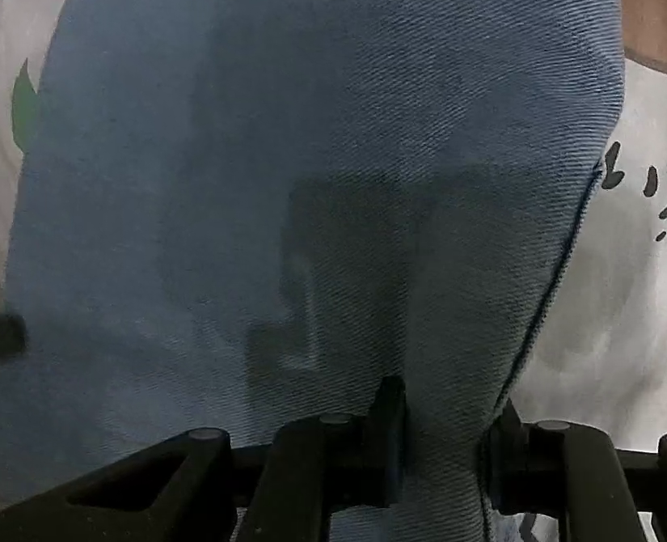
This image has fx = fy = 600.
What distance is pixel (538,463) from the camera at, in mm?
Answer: 90 millimetres.
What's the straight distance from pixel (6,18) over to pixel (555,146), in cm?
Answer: 54.8 centimetres.
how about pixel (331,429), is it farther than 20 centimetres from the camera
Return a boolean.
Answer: False
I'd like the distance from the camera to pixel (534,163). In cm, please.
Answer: 11.8 centimetres.
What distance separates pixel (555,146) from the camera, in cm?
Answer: 11.6 centimetres.
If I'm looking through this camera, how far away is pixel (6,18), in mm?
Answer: 472 millimetres.
